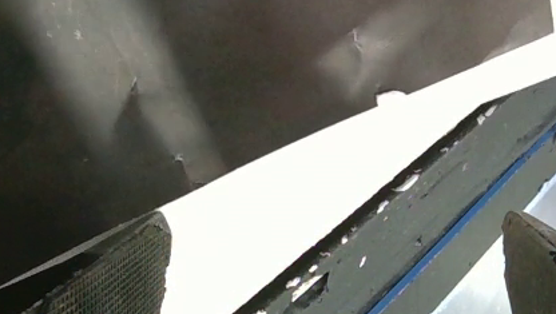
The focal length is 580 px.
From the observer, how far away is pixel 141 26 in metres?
0.123

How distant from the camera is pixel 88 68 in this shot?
11.9cm

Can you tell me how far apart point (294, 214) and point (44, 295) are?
11.5 centimetres

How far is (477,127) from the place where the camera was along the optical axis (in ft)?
0.913

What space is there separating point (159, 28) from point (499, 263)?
1.100ft

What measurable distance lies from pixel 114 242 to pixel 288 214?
0.271 feet

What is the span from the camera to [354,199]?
226 mm

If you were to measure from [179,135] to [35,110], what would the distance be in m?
0.035

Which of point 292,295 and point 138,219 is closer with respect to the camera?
point 138,219

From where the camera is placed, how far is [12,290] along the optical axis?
0.321 ft

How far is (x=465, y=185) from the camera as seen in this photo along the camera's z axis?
29.7 cm

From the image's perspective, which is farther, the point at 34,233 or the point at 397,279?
the point at 397,279

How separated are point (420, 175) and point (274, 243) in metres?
0.087

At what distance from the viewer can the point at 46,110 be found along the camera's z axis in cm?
11.6

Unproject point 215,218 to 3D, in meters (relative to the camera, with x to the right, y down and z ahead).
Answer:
(-0.018, 0.018, 0.172)

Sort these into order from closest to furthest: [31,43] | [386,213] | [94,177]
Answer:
[31,43] → [94,177] → [386,213]

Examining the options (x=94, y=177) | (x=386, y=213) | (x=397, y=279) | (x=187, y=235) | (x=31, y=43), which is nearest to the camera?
(x=31, y=43)

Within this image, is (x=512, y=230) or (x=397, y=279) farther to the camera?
(x=397, y=279)

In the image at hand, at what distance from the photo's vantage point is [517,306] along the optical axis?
130 mm

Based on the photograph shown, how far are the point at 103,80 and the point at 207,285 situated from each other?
8.6cm

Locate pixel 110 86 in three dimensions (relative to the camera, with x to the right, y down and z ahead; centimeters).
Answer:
(-3.5, -1.5, 12.4)

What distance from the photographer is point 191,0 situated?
0.127 meters

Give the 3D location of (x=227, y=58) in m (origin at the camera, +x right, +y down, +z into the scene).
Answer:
(-0.012, -0.024, 0.140)
